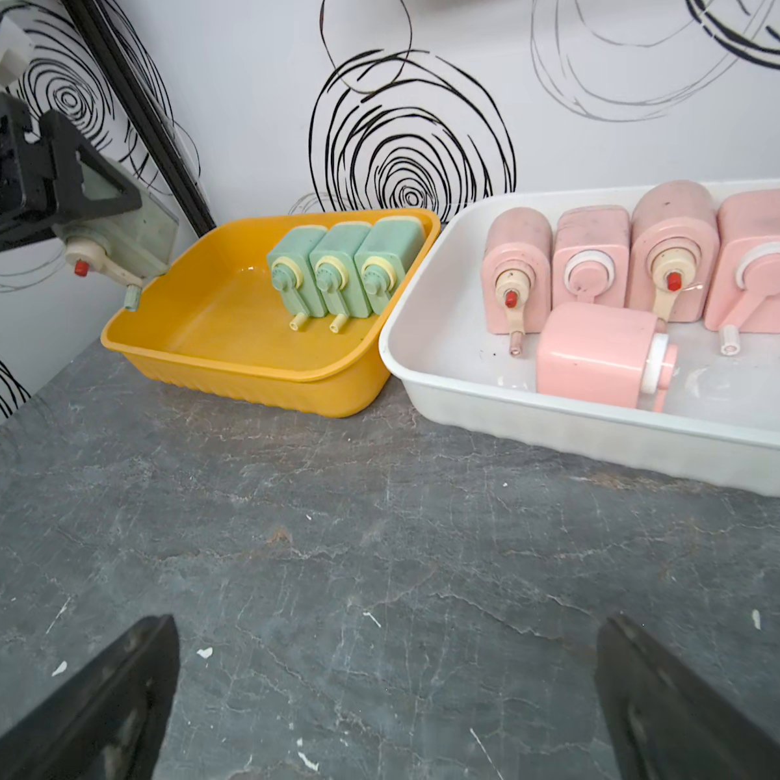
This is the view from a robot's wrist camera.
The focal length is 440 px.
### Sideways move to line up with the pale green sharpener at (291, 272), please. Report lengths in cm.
10.3 centimetres to the left

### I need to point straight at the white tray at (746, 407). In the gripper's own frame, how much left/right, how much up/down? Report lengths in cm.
24.3 centimetres to the right and 5.5 centimetres down

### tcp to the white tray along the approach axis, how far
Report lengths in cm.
19.7 centimetres

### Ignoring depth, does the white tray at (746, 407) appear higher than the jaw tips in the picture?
yes

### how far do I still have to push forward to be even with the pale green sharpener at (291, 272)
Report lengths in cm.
40.1 centimetres

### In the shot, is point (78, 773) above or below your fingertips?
below

